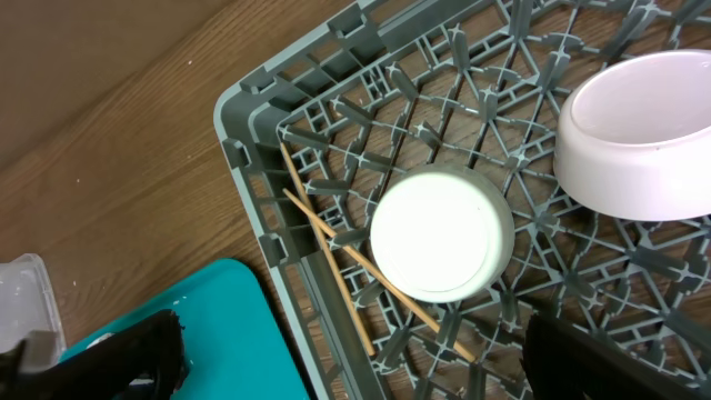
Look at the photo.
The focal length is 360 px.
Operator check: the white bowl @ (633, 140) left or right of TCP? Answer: Right, as far as I can tell.
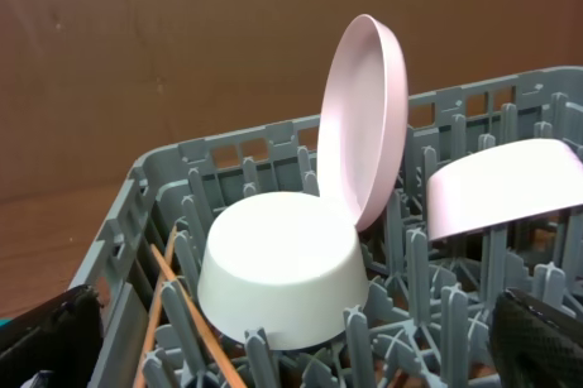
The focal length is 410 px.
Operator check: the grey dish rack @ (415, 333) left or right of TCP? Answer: Right, as far as I can tell.
